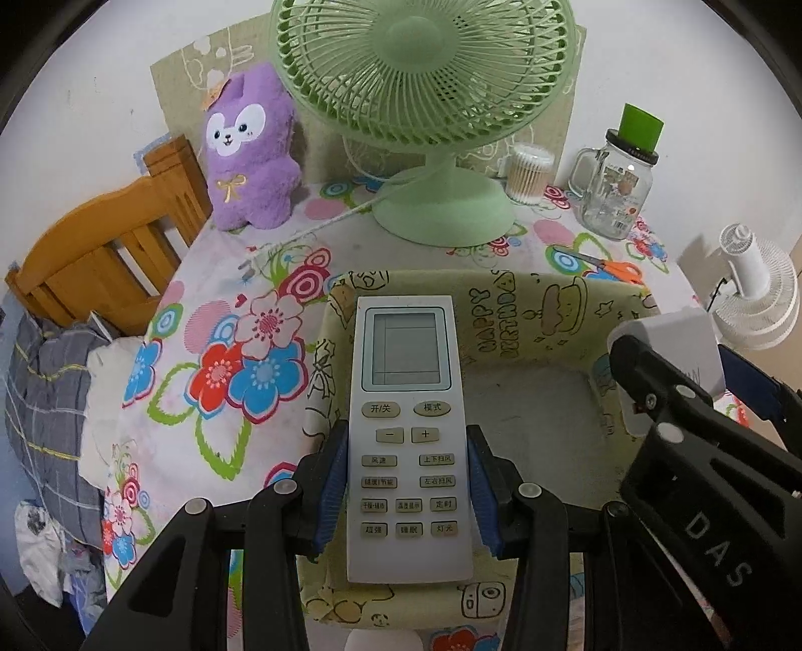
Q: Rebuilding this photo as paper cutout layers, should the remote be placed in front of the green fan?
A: yes
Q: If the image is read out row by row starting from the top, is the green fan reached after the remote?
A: no
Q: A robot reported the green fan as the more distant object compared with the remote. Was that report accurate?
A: yes
